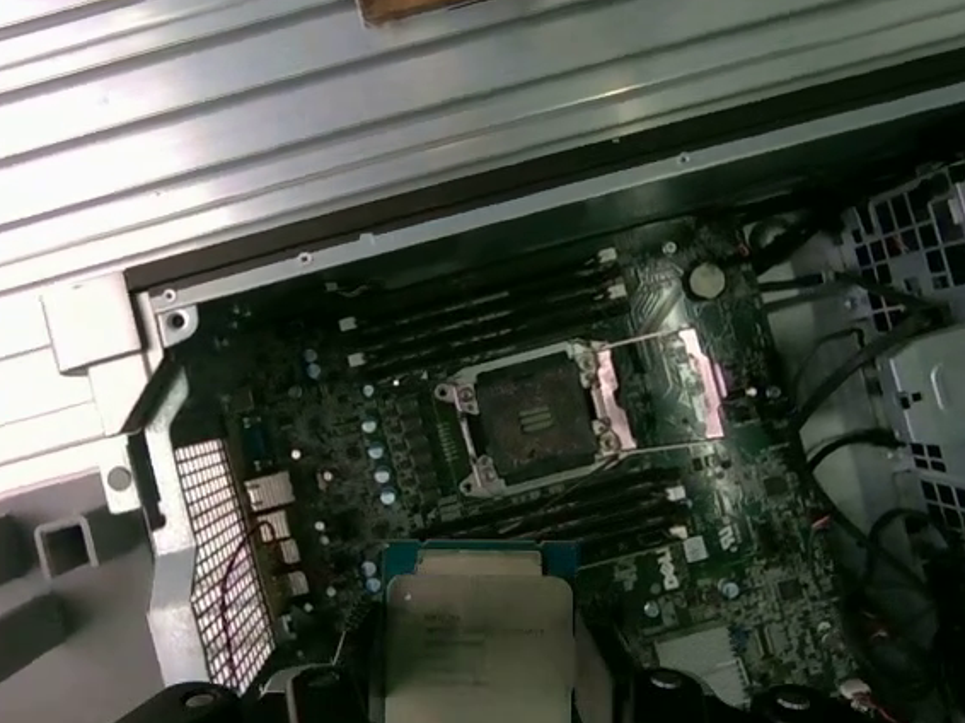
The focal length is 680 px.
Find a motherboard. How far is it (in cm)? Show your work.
Location: (575, 391)
Edge pixels: (257, 520), (798, 450)
Size in pixels = sqrt((798 - 257)**2 + (520 - 450)**2) = 546 px
Real size ~ 30.3 cm
Depth = focal length * real size / size in pixels = 680 * 30.3 / 546 = 37.7 cm
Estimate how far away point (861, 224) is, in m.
0.380
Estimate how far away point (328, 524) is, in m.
0.382
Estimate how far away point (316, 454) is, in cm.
38.6
